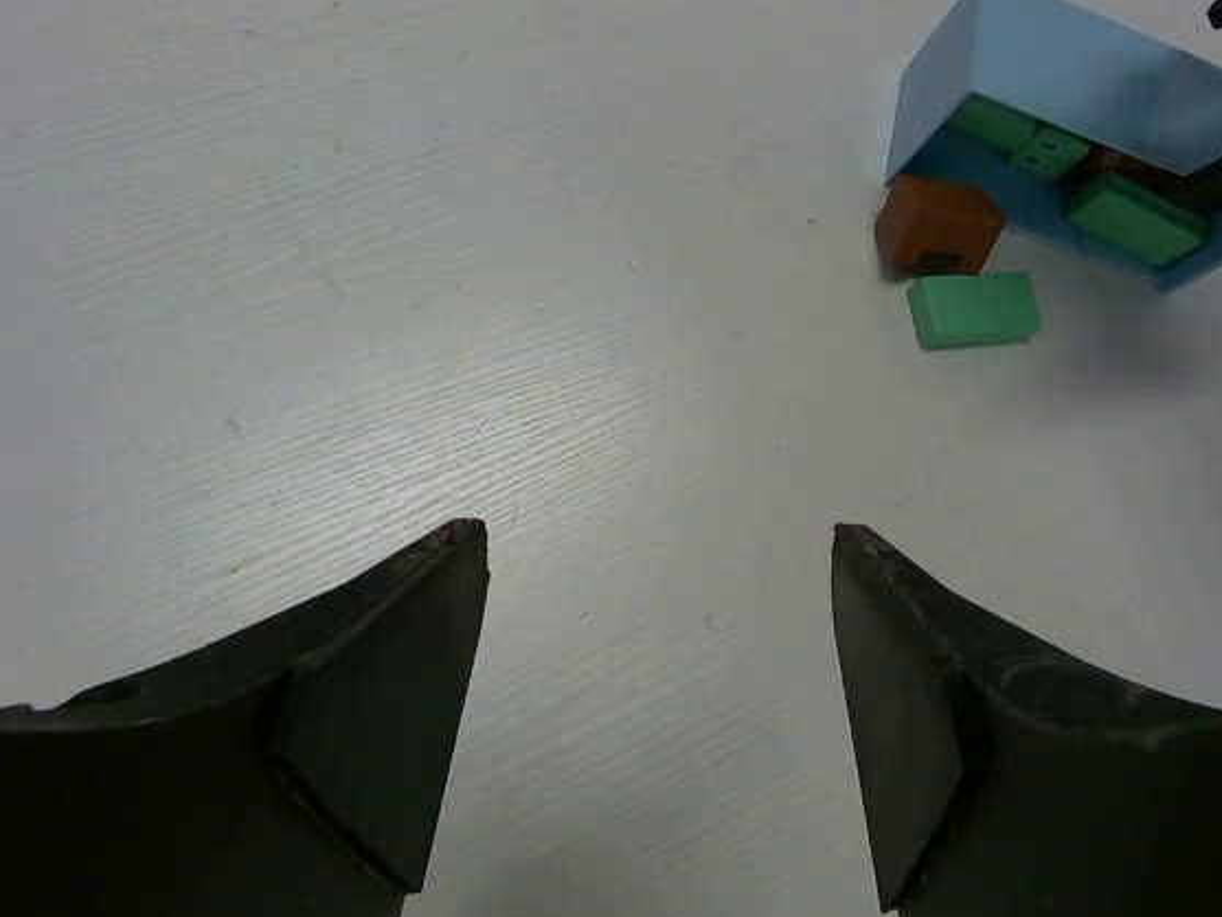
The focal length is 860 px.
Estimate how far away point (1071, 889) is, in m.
0.060
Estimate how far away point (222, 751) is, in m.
0.068
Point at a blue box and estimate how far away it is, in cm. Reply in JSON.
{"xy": [1012, 42], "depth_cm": 36.0}
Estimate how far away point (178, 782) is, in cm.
6.2
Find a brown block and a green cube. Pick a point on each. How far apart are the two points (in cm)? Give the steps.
Brown block: pixel (937, 227), depth ~ 37.4 cm
Green cube: pixel (957, 310), depth ~ 38.9 cm
Gap across the image ~ 3.7 cm
Depth gap = 38.9 - 37.4 = 1.5 cm
Total distance = sqrt(gap across the image**2 + depth gap**2) = sqrt(3.7**2 + 1.5**2) = 4.0 cm
